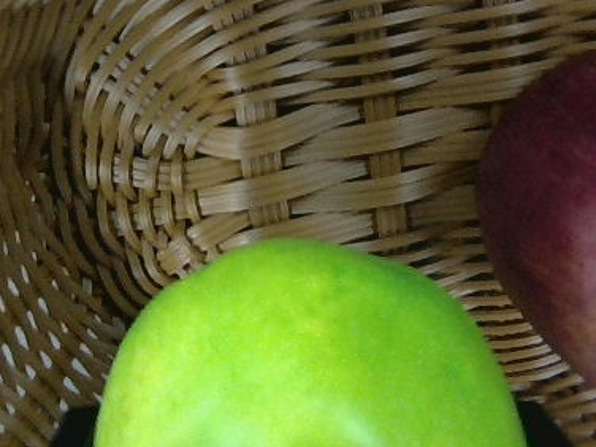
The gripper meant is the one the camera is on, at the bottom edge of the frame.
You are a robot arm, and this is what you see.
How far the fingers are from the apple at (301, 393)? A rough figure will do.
0.06m.
